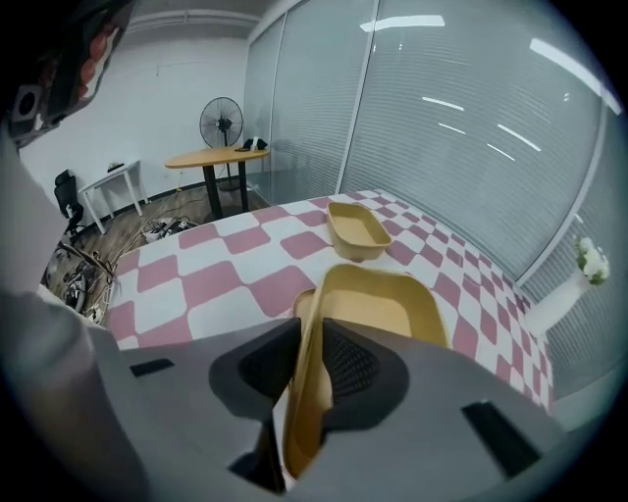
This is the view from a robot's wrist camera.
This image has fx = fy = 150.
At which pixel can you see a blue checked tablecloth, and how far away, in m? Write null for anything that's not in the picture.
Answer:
null
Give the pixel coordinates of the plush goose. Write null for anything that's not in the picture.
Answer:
null
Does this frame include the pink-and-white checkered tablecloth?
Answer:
Yep
